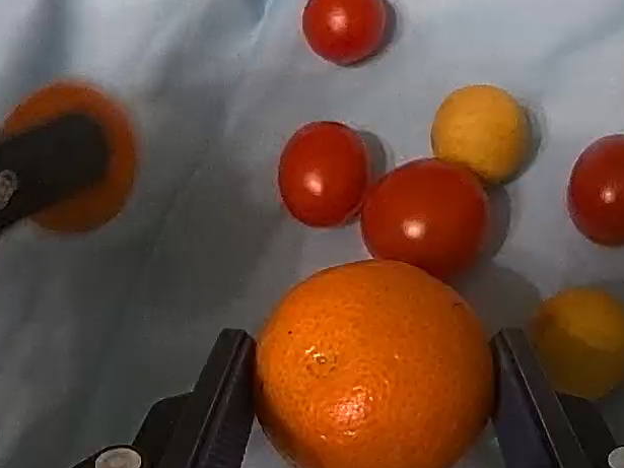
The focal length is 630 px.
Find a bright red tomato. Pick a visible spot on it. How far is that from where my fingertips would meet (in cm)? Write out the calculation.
Where the fingertips would meet: pixel (380, 357), depth ≈ 12.9 cm
Bright red tomato: pixel (617, 181), depth ≈ 14.3 cm
Ahead = object depth - fingertip depth = 14.3 - 12.9 = 1.4 cm
Right of the fingertips ≈ 5.7 cm
Down from the fingertips ≈ -3.7 cm
Distance = sqrt(ahead^2 + right^2 + down^2) = sqrt(1.4^2 + 5.7^2 + (-3.7)^2) = 6.9 cm
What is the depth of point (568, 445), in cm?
8.0
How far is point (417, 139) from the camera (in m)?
0.19
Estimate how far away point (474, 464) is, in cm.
13.5
